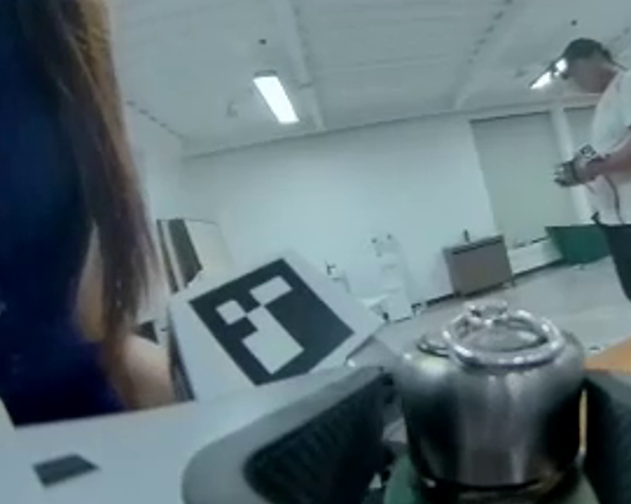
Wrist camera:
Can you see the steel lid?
Yes.
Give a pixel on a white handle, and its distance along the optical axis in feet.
Not in the image.
